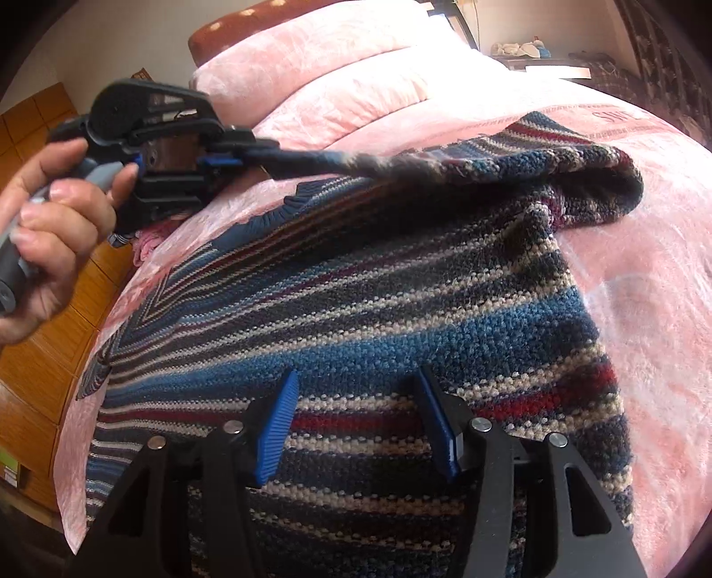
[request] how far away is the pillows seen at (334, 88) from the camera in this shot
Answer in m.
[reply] 0.42
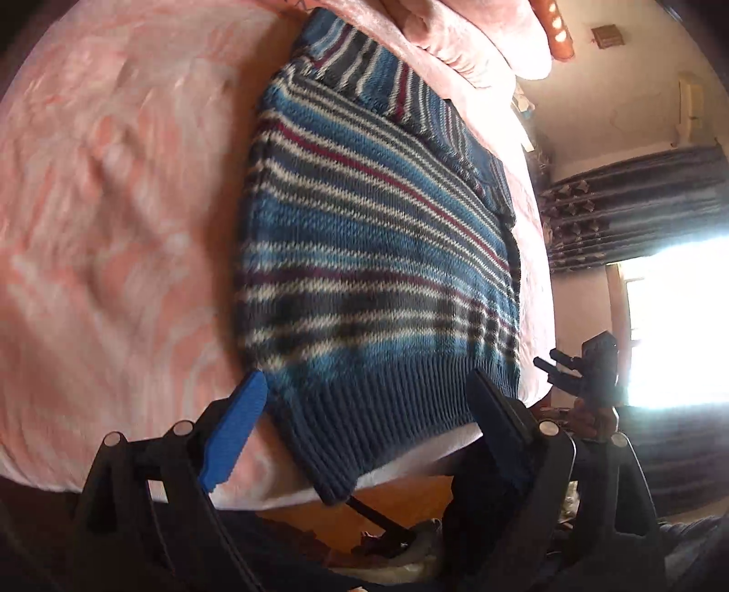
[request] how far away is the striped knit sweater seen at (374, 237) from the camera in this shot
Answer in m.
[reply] 0.24
